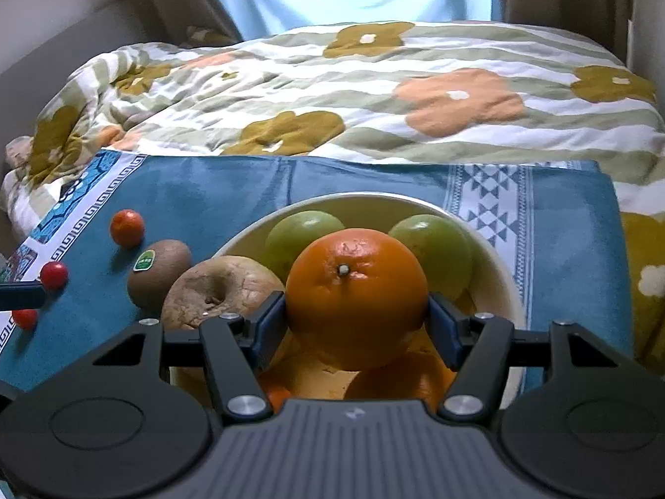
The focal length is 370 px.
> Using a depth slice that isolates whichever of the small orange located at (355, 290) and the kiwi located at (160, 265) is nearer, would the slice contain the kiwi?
No
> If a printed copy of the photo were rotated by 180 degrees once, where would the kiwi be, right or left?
Right
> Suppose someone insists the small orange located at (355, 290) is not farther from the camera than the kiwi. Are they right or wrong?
Right
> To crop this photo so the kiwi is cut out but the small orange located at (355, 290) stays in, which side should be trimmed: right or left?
Left
